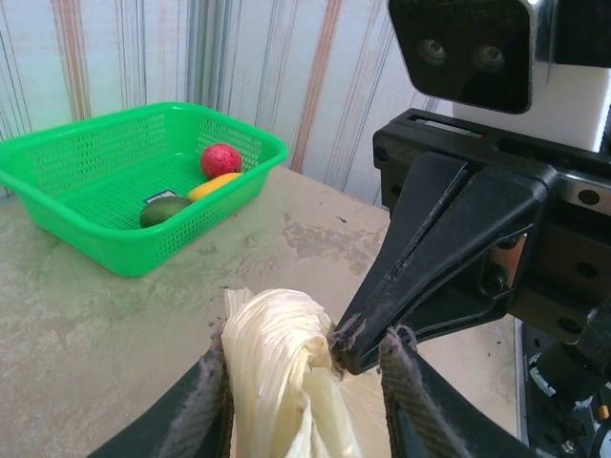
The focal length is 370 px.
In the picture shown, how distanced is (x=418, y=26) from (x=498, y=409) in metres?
0.451

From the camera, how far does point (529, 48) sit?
0.092 m

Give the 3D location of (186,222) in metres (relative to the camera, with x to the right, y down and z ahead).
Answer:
(-0.139, -0.005, 0.449)

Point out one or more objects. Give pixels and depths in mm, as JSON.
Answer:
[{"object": "twisted handles", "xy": [277, 353], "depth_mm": 101}]

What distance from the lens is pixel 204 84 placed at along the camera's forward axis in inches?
32.62

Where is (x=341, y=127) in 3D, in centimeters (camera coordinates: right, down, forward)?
(8.1, -20.3, 76.1)

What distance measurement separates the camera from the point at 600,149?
12.7 cm

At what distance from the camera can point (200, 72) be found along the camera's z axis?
0.812 m

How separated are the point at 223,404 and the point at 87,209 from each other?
542 millimetres

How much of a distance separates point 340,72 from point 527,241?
25.94 inches

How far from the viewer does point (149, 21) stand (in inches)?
25.96

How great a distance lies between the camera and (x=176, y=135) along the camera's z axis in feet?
2.295

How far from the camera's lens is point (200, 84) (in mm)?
827

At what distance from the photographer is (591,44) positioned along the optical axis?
0.095m

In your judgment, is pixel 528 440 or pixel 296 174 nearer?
pixel 528 440

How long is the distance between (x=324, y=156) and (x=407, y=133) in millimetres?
662

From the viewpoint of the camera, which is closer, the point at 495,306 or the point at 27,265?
the point at 495,306

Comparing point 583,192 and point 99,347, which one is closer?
point 583,192
